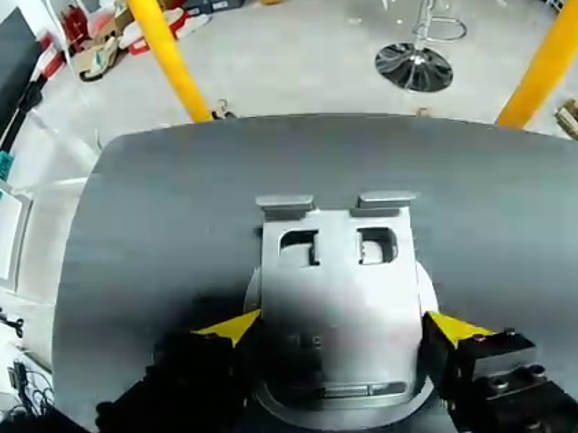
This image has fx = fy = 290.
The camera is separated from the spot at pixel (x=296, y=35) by 1332 mm.
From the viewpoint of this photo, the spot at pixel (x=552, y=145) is 122 mm away.
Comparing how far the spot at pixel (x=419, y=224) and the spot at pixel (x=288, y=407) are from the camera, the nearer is the spot at pixel (x=288, y=407).
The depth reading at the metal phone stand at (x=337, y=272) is 103 mm.
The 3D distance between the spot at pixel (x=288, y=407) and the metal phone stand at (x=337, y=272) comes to 58 mm.
